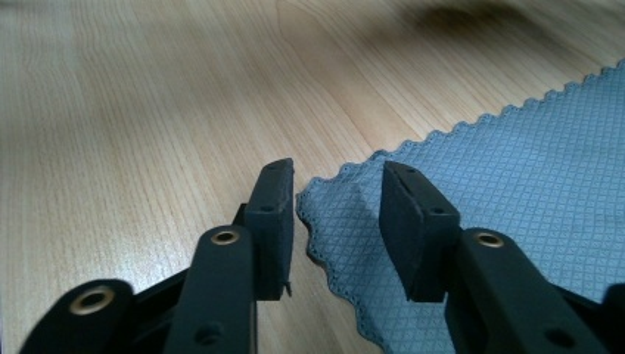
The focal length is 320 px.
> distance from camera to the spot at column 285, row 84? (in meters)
0.146
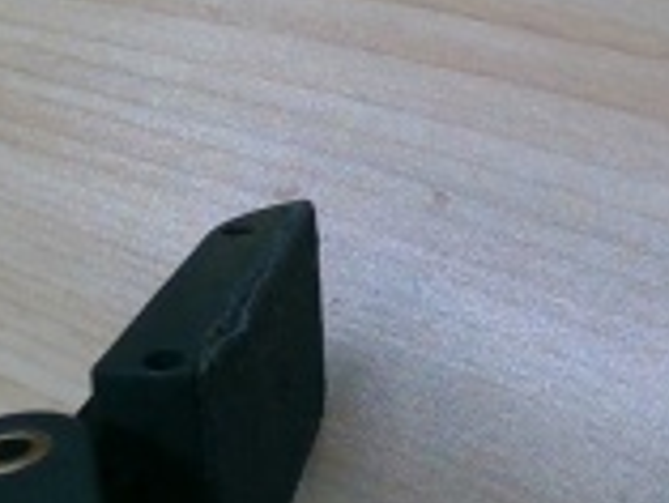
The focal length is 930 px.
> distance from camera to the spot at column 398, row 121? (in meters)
0.124
